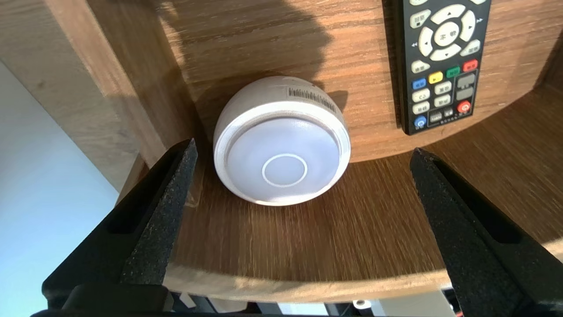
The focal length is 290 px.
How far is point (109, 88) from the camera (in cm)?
11.5
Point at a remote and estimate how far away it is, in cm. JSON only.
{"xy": [442, 62], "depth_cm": 17.3}
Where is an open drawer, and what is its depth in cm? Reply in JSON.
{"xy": [264, 39], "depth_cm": 17.4}
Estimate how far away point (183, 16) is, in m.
0.161
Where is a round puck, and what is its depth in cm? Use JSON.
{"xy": [281, 145], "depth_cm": 15.3}
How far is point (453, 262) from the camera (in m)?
0.091
